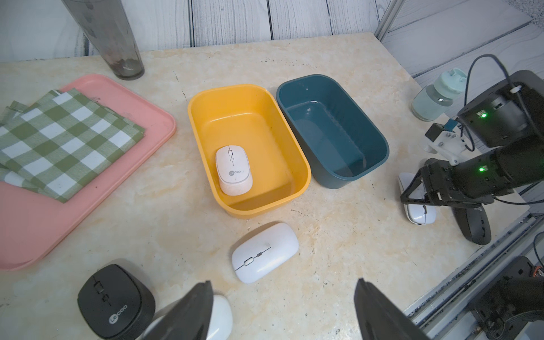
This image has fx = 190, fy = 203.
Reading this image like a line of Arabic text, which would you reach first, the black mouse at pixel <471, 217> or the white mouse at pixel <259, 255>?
the black mouse
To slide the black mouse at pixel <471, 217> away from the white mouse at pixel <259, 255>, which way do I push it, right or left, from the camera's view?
right
